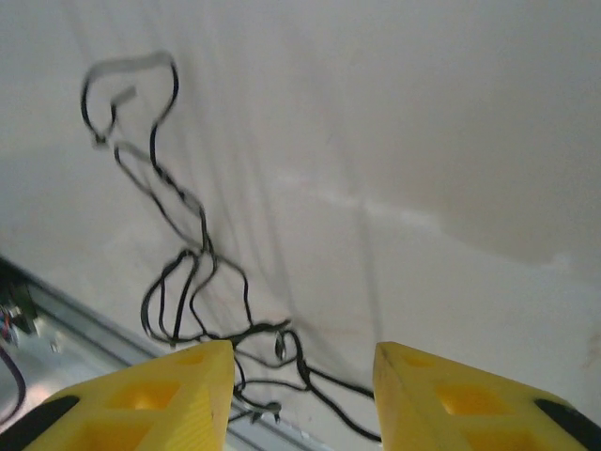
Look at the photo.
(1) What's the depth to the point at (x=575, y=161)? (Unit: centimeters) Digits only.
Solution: 9.3
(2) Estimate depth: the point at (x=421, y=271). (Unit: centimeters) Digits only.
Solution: 12.6
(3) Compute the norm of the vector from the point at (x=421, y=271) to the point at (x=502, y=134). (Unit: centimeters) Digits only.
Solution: 5.0
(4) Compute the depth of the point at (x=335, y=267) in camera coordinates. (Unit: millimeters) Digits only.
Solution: 144
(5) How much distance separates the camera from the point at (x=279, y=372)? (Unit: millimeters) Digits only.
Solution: 190
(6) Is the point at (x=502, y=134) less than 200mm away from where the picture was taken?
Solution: yes
